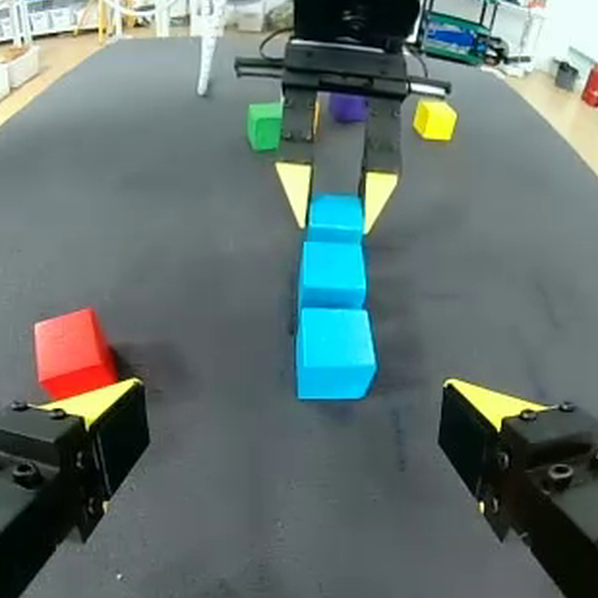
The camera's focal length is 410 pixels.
Suppose a leash fixed at the camera lets a toy go as far as the red cube near column 70, row 345 at most. Could the toy get to the green cube near column 264, row 113?
A) no B) yes
A)
If this photo were mirrored left-to-right, would the green cube near column 264, row 113 then appear to the left of the red cube near column 70, row 345?
A) yes B) no
A)
For a narrow frame that holds only half the photo, right or left, which half should go in so the red cube near column 70, row 345 is excluded?
A) left B) right
B)
In the camera's view, which way would the yellow cube near column 436, row 117 need to slide to line up with the green cube near column 264, row 113: right or left?
A) right B) left
B)
If the photo were read like a map with north at the top, which of the yellow cube near column 436, row 117 or the red cube near column 70, row 345 would be further north?
A) the yellow cube B) the red cube
A)
Suppose someone insists the green cube near column 264, row 113 is not closer to the camera than the blue cube near column 337, row 362. Are they right or wrong?
A) wrong B) right
B)
